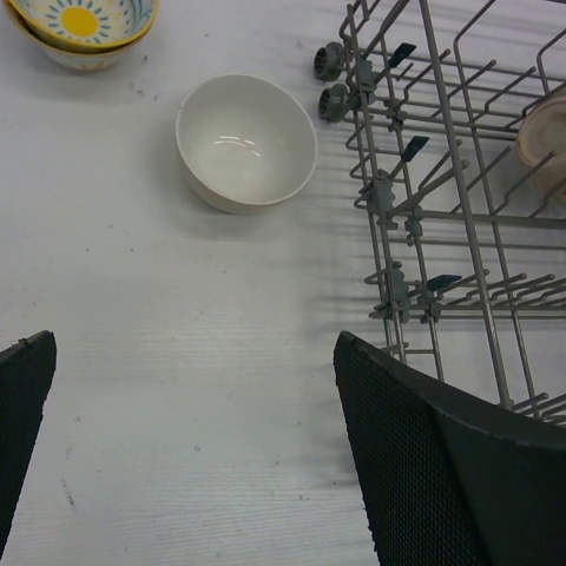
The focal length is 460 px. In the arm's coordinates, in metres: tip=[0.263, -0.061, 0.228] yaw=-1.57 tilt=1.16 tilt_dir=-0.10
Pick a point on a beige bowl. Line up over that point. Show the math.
Beige bowl: pixel (554, 126)
Spot straight below the gripper: (140, 403)
Error right in the picture ≈ 0.333 m
Error up in the picture ≈ 0.226 m
Picture right, in the arm's axes = (cos(yaw), sin(yaw)) = (cos(-1.57), sin(-1.57)) = (0.001, -1.000)
Picture up, in the arm's axes = (-sin(yaw), cos(yaw)) = (1.000, 0.001)
Move = error right · picture right + error up · picture up = 0.333 · (0.001, -1.000) + 0.226 · (1.000, 0.001) = (0.226, -0.333) m
Goal = tip + move = (0.263, -0.061) + (0.226, -0.333) = (0.489, -0.394) m
Distance to move = √(0.226² + (-0.333)²) = 0.402 m
Lined up before the move (within 0.02 m)? 0.402 ≥ 0.02, so no
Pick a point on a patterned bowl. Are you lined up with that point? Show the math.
Patterned bowl: pixel (80, 61)
Spot straight below the gripper: (140, 403)
Error right in the picture ≈ -0.064 m
Error up in the picture ≈ 0.260 m
Picture right, in the arm's axes = (cos(yaw), sin(yaw)) = (cos(-1.57), sin(-1.57)) = (0.001, -1.000)
Picture up, in the arm's axes = (-sin(yaw), cos(yaw)) = (1.000, 0.001)
Move = error right · picture right + error up · picture up = -0.064 · (0.001, -1.000) + 0.260 · (1.000, 0.001) = (0.260, 0.064) m
Goal = tip + move = (0.263, -0.061) + (0.260, 0.064) = (0.523, 0.003) m
Distance to move = √(0.260² + 0.064²) = 0.268 m
Lined up (within 0.02 m)? 0.268 ≥ 0.02, so no
